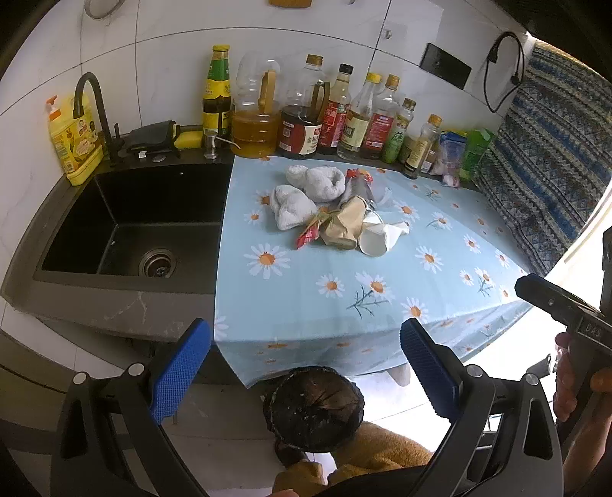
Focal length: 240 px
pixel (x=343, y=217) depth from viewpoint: 355 mm
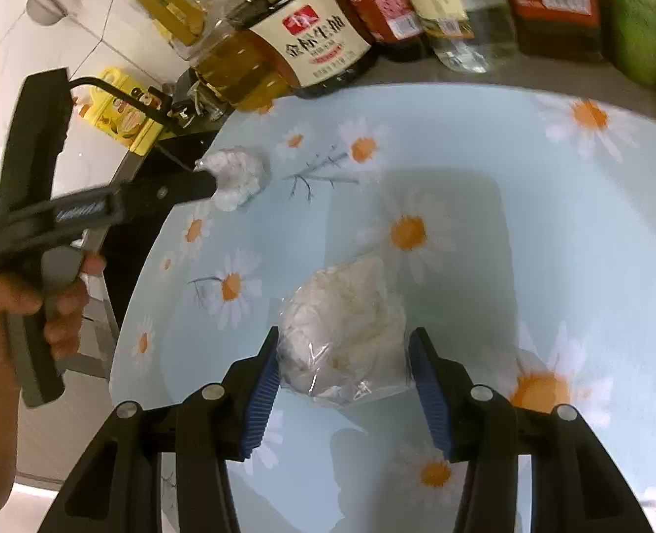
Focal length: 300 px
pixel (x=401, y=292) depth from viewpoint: 142 mm
